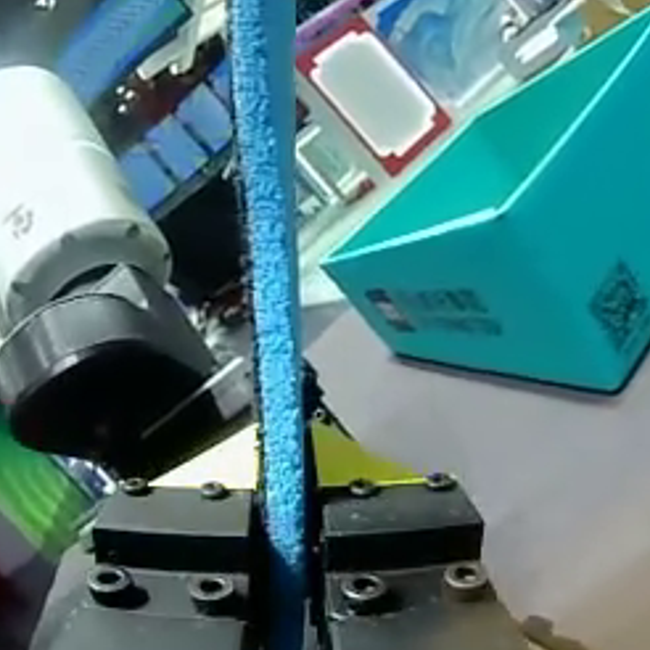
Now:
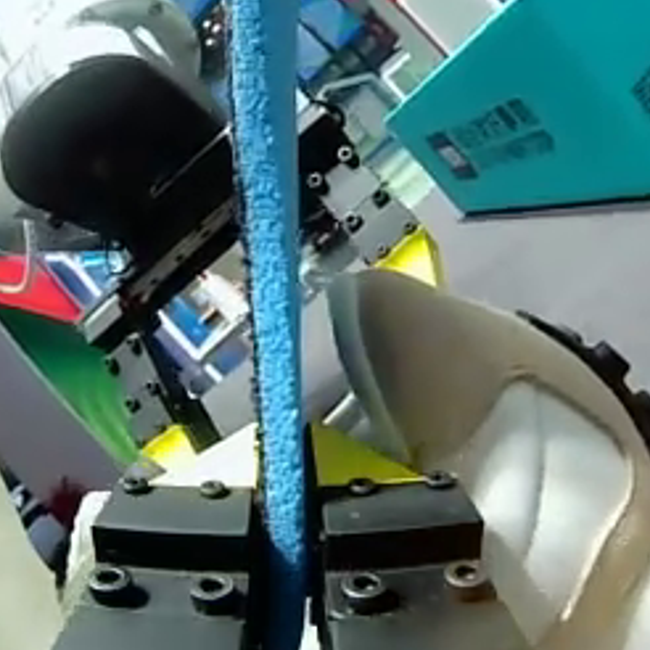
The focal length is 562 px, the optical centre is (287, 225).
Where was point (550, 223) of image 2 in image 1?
[489, 390]
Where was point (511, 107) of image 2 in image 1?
[462, 294]
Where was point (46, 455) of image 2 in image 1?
out of view
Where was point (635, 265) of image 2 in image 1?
[578, 464]
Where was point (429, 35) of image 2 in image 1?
[342, 114]
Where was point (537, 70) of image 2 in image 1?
[496, 274]
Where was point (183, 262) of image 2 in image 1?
hidden
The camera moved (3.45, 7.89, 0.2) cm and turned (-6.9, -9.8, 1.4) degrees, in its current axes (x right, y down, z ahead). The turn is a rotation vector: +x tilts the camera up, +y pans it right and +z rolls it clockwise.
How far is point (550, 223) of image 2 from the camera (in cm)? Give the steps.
Same point in image 1: (489, 390)
Lens distortion: too large to triangulate
Estimated depth ~ 38.7 cm
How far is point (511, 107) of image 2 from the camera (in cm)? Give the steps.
Same point in image 1: (462, 294)
Lens distortion: too large to triangulate
Estimated depth ~ 35.2 cm
